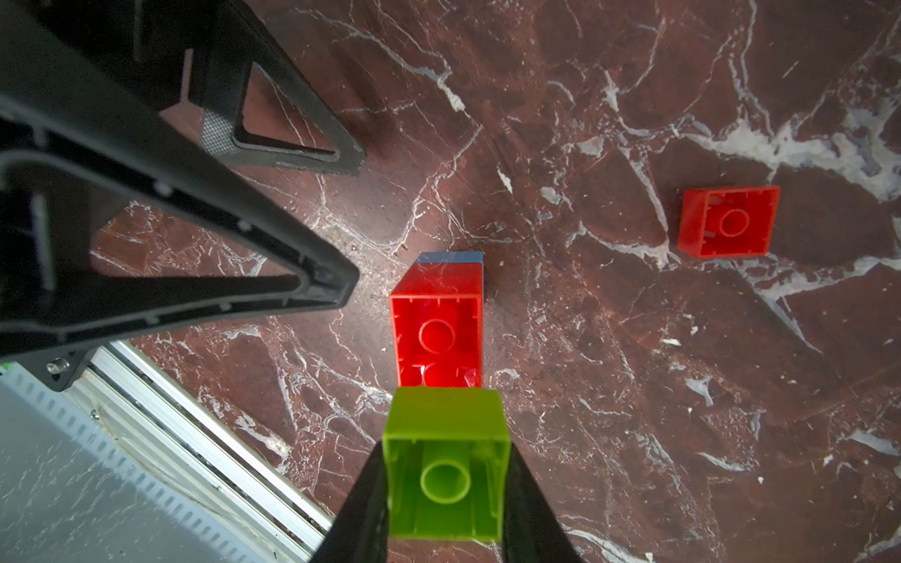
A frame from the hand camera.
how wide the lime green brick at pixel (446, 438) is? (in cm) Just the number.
3.2
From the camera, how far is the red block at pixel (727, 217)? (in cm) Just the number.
16.0
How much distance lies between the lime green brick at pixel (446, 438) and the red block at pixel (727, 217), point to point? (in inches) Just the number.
7.0
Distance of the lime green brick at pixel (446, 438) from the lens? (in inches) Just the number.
3.1
